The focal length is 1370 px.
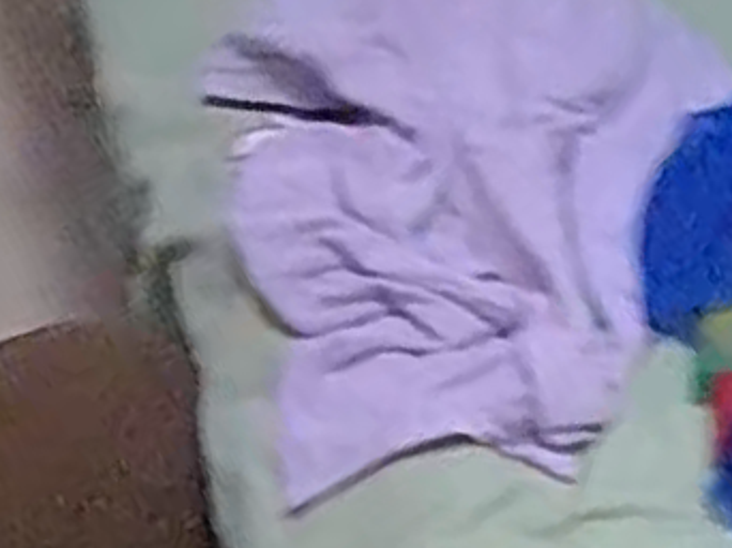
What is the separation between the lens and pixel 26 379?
547mm

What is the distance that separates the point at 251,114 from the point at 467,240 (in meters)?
0.132

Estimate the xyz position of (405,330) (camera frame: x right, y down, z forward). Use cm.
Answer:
(1.4, 2.1, 49.7)

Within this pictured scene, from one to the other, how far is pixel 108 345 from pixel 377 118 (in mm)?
143

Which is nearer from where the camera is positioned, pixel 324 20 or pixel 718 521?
pixel 718 521

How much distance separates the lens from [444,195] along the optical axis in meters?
0.542

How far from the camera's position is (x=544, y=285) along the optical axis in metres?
0.496

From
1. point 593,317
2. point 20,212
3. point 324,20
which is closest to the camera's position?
point 593,317

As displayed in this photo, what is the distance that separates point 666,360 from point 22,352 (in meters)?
0.253

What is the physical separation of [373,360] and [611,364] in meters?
0.085

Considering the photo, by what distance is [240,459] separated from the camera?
1.618 feet

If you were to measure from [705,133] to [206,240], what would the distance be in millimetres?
204

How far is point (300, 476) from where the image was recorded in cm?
47.9

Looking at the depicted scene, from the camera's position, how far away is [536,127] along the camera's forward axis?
0.548 metres

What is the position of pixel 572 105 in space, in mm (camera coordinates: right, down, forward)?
(85, -69, 559)

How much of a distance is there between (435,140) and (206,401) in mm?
139

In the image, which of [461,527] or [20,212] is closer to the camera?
[461,527]

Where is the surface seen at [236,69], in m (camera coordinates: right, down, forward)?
(-0.057, -0.090, 0.607)

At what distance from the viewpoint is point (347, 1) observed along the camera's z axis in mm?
585

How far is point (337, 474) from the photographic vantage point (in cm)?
47.2

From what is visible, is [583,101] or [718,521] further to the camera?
[583,101]

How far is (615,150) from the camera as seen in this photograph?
1.823ft

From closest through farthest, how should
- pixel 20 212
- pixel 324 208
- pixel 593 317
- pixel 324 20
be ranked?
pixel 593 317 < pixel 324 208 < pixel 324 20 < pixel 20 212
